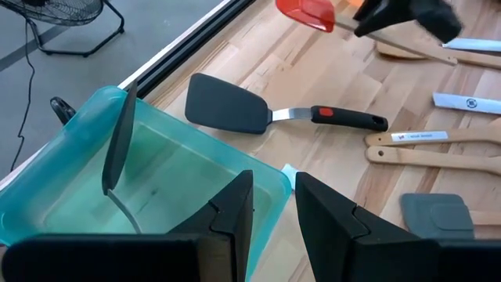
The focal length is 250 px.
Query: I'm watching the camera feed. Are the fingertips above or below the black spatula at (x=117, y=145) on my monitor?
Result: In the shot, the fingertips are below the black spatula at (x=117, y=145).
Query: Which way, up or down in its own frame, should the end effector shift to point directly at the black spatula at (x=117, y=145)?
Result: Shift down.
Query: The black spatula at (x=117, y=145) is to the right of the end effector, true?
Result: No.
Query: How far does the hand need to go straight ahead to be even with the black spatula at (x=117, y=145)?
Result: That'd be 131 mm.
